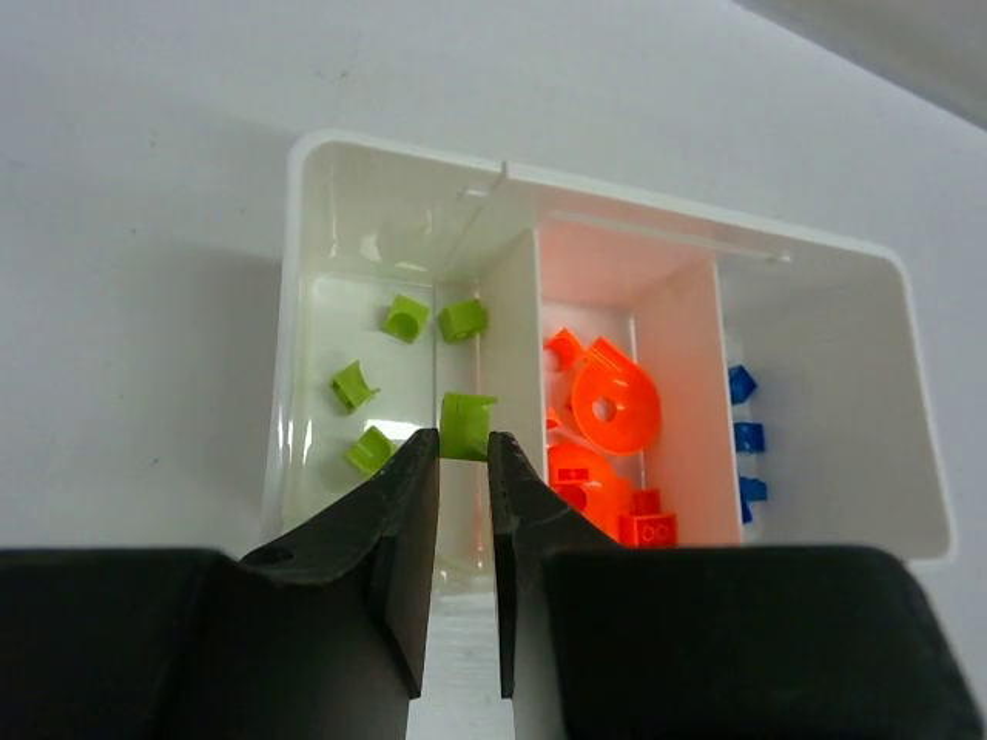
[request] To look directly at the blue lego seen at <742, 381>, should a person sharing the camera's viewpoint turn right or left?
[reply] Right
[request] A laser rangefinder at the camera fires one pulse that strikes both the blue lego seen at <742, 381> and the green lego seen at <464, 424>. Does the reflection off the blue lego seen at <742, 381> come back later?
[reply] Yes
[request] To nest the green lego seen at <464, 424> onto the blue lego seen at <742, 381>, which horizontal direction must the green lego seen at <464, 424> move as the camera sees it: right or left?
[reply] Right
